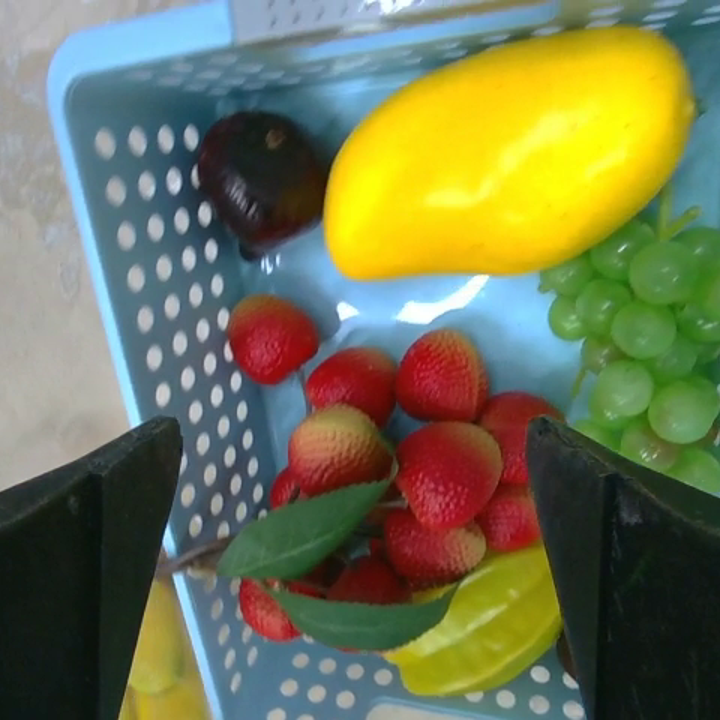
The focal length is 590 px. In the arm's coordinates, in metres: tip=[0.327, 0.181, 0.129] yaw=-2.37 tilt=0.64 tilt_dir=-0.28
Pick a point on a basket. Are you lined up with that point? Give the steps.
Basket: pixel (140, 89)
Going straight down, the gripper lands at: (436, 331)
Gap right in the image ~ -0.090 m
Gap up in the image ~ 0.086 m
Image right, in the arm's axes = (cos(yaw), sin(yaw)) = (cos(-2.37), sin(-2.37)) = (-0.717, -0.697)
Image up, in the arm's axes = (-sin(yaw), cos(yaw)) = (0.697, -0.717)
Move = gap right * image right + gap up * image up = -0.090 * (-0.717, -0.697) + 0.086 * (0.697, -0.717) = (0.124, 0.001) m
New position = tip + move = (0.327, 0.181) + (0.124, 0.001) = (0.451, 0.182) m
Distance to move = sqrt(0.124**2 + 0.001**2) = 0.124 m
Lined up (within 0.02 m)? 0.124 >= 0.02, so no
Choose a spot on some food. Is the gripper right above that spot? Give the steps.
Food: pixel (273, 336)
Going straight down, the gripper lands at: (436, 331)
Gap right in the image ~ -0.064 m
Gap up in the image ~ -0.004 m
Image right, in the arm's axes = (cos(yaw), sin(yaw)) = (cos(-2.37), sin(-2.37)) = (-0.717, -0.697)
Image up, in the arm's axes = (-sin(yaw), cos(yaw)) = (0.697, -0.717)
Move = gap right * image right + gap up * image up = -0.064 * (-0.717, -0.697) + (-0.004) * (0.697, -0.717) = (0.043, 0.047) m
New position = tip + move = (0.327, 0.181) + (0.043, 0.047) = (0.370, 0.228) m
Distance to move = sqrt(0.043**2 + 0.047**2) = 0.064 m
Lined up (within 0.02 m)? 0.064 >= 0.02, so no
